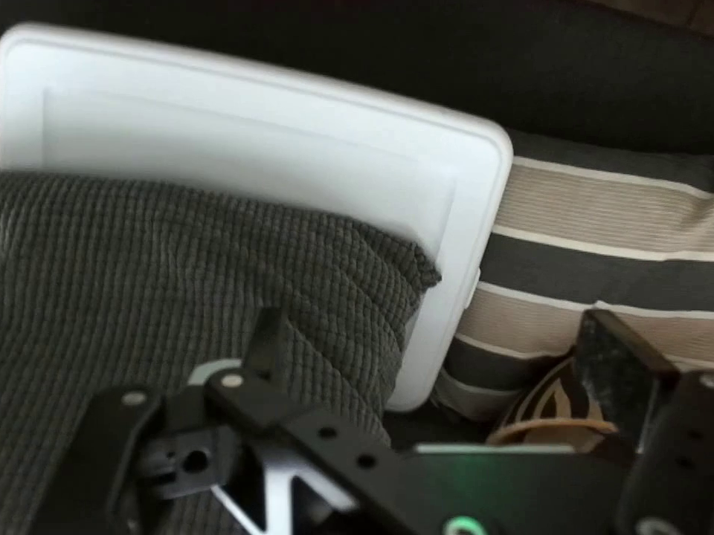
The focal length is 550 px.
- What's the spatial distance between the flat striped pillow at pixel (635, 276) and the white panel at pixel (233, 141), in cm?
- 49.2 cm
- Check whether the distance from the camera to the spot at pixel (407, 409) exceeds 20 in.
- yes
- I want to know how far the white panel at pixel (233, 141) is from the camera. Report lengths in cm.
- 59.3 cm
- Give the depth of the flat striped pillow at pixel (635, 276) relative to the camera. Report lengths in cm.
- 66.5 cm
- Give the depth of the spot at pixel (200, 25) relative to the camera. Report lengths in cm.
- 68.5 cm
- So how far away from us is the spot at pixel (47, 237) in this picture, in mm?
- 515 mm
